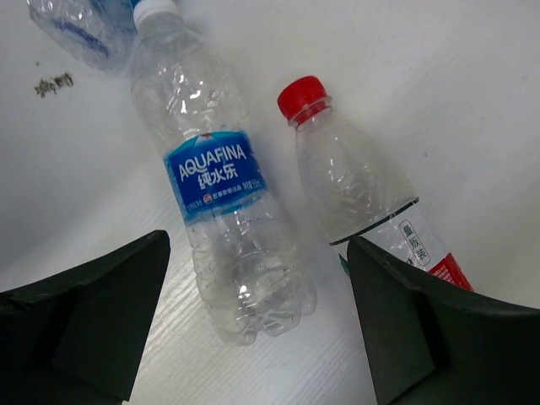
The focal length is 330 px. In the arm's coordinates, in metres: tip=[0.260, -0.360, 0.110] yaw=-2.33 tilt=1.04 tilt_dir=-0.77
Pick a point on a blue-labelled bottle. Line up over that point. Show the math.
Blue-labelled bottle: pixel (254, 283)
Spot straight below the gripper: (258, 246)
Offset right in the picture ≈ -0.003 m
Offset up in the picture ≈ -0.022 m
Picture right, in the arm's axes = (cos(yaw), sin(yaw)) = (cos(-2.33), sin(-2.33)) = (-0.688, -0.725)
Picture up, in the arm's axes = (-sin(yaw), cos(yaw)) = (0.725, -0.688)
Move = offset right × picture right + offset up × picture up = -0.003 × (-0.688, -0.725) + (-0.022) × (0.725, -0.688) = (-0.014, 0.017) m
Target = tip + move = (0.260, -0.360) + (-0.014, 0.017) = (0.246, -0.343) m
Distance to move = √((-0.014)² + 0.017²) = 0.022 m
Lined up before the move (within 0.02 m)? 0.022 ≥ 0.02, so no
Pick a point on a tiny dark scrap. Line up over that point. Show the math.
Tiny dark scrap: pixel (55, 83)
Spot straight below the gripper: (258, 246)
Offset right in the picture ≈ -0.161 m
Offset up in the picture ≈ 0.124 m
Picture right, in the arm's axes = (cos(yaw), sin(yaw)) = (cos(-2.33), sin(-2.33)) = (-0.688, -0.725)
Picture up, in the arm's axes = (-sin(yaw), cos(yaw)) = (0.725, -0.688)
Move = offset right × picture right + offset up × picture up = -0.161 × (-0.688, -0.725) + 0.124 × (0.725, -0.688) = (0.201, 0.031) m
Target = tip + move = (0.260, -0.360) + (0.201, 0.031) = (0.461, -0.329) m
Distance to move = √(0.201² + 0.031²) = 0.203 m
Lined up before the move (within 0.02 m)? 0.203 ≥ 0.02, so no
